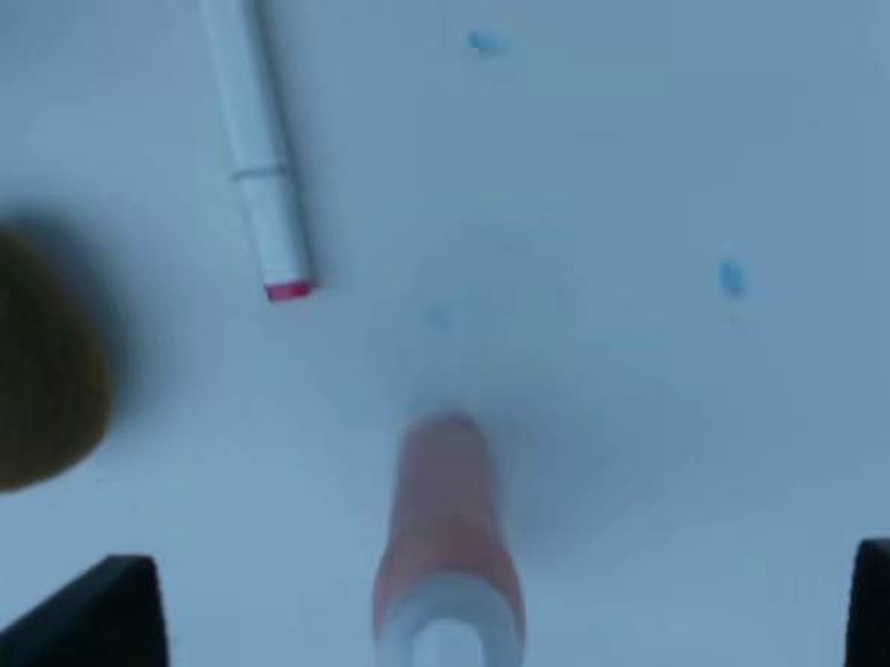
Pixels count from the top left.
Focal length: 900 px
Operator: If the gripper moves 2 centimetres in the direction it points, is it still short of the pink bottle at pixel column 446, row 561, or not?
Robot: Yes
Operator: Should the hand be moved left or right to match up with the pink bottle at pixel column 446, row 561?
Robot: Left, that's it.
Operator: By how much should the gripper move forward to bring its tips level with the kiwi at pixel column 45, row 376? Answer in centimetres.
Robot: 12.1 centimetres ahead.
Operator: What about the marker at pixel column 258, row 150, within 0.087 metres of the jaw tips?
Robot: No
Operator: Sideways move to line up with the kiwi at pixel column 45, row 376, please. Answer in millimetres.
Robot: Just about 118 millimetres to the left.
